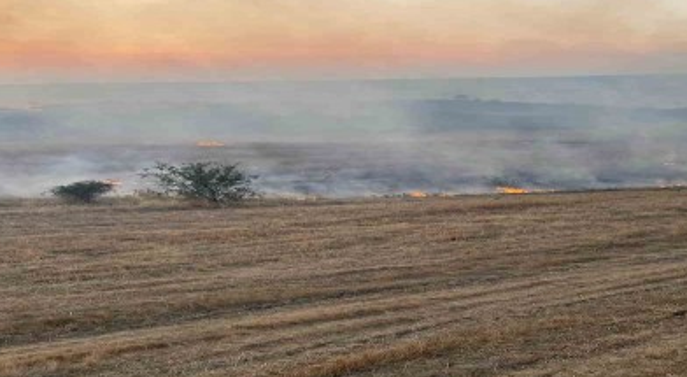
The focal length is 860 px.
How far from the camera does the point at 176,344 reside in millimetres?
14733

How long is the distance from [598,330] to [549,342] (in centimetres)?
113

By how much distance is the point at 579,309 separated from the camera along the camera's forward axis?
15.6 meters

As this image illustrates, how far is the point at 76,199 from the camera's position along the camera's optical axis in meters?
46.3

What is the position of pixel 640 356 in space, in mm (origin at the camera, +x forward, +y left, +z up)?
(12274, -4317, -2453)

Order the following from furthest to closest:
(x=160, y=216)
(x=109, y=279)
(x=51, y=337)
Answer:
(x=160, y=216)
(x=109, y=279)
(x=51, y=337)

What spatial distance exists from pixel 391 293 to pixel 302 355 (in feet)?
19.2

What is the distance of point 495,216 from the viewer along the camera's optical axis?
32.8m

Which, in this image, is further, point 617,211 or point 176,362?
point 617,211

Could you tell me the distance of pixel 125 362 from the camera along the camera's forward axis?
44.8 ft

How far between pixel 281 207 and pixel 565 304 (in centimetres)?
2574

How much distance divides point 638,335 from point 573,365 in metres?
2.06

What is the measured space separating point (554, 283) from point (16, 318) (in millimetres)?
11185

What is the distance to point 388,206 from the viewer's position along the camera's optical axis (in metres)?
38.3

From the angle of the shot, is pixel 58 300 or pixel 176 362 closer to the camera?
pixel 176 362

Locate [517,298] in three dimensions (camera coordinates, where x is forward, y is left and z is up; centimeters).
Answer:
(1738, -355, -225)

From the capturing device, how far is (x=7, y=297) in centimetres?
1980

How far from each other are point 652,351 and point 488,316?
366 centimetres

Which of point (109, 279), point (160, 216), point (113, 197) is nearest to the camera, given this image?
point (109, 279)

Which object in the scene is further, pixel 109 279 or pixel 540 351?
pixel 109 279

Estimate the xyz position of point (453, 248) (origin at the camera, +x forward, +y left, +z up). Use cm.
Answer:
(2498, -319, -174)

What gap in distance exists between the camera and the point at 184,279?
851 inches

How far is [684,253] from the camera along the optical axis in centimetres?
2273
